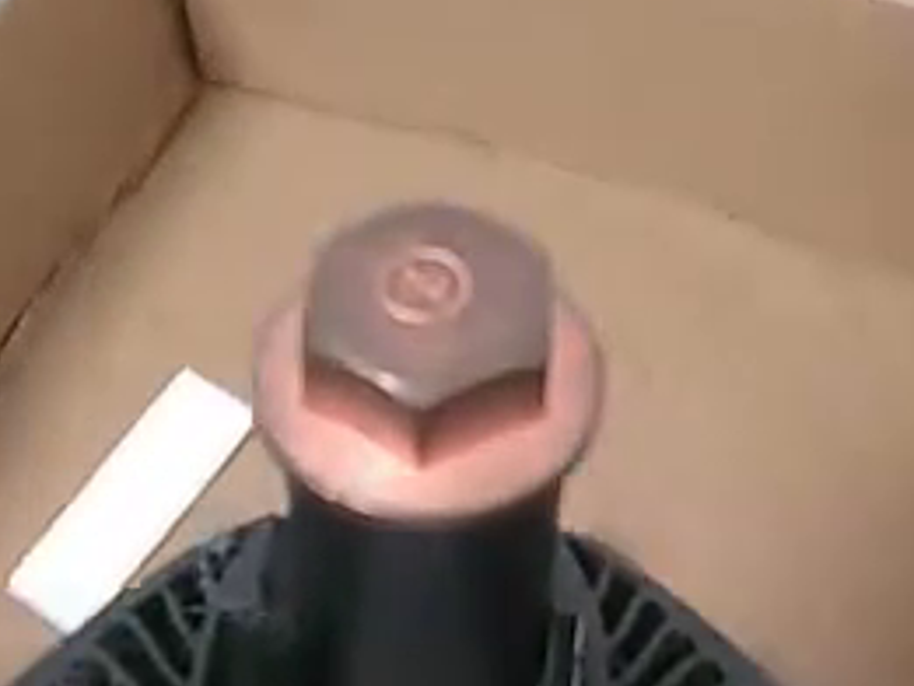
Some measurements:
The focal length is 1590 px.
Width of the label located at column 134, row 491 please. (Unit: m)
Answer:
around 0.017 m
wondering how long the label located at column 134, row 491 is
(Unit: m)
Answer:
around 0.051 m
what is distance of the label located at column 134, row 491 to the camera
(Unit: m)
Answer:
around 0.282 m
